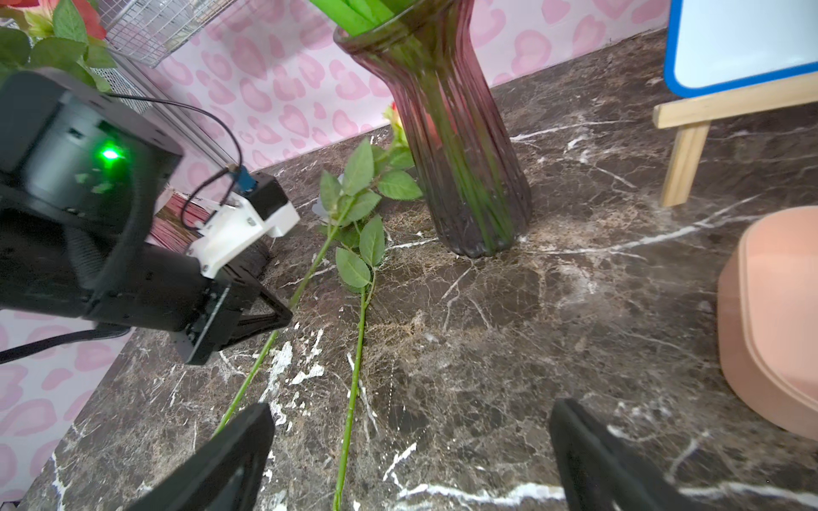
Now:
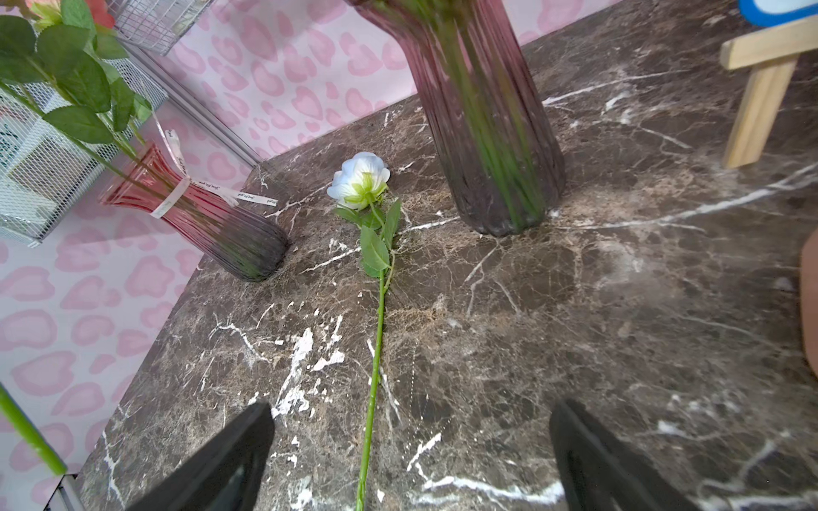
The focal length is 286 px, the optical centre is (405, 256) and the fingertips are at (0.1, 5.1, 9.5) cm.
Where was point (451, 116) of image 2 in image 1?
[431, 148]
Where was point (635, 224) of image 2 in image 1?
[590, 251]
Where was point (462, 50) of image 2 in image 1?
[442, 96]
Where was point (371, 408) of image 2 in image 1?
[349, 420]
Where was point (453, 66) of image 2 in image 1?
[434, 109]
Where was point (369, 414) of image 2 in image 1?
[347, 426]
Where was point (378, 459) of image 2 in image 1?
[354, 470]
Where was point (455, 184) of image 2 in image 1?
[435, 207]
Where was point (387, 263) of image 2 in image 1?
[367, 279]
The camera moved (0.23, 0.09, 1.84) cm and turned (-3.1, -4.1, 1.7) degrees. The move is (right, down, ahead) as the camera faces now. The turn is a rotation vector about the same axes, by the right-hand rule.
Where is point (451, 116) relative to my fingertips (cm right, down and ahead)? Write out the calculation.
In image 1: (431, 148)
Lens distortion: small, but non-square pixels can throw off triangulation
Estimated depth ≈ 20.7 cm
Right of the camera ≈ 3.3 cm
Down from the camera ≈ -9.4 cm
From the fingertips = (right, down, depth) - fingertips = (3.3, -9.4, 20.7) - (0.1, 5.1, 9.5) = (3.2, -14.5, 11.2) cm
Would the fingertips close on that exact spot? no
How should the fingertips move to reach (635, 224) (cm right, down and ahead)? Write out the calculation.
In image 1: (590, 251)
Lens distortion: small
With the camera's turn undone = (590, 251) rotated by (3.1, 4.1, -1.7) degrees = (621, 229)
Parallax in x = 621 - 635 = -14 px
Pixels from centre = 621 - 405 = 216 px
Depth = (focal length · move right - pixels from centre · move ahead) / parallax = (286 · 0.23 - 216 · 1.84) / (-14) = (65.78 - 397.44) / (-14) = -331.66 / (-14) = 23.7 cm
Right of the camera ≈ 19.0 cm
Down from the camera ≈ -2.5 cm
From the fingertips = (right, down, depth) - fingertips = (19.0, -2.5, 23.7) - (0.1, 5.1, 9.5) = (18.9, -7.6, 14.2) cm
Would the fingertips close on that exact spot? no
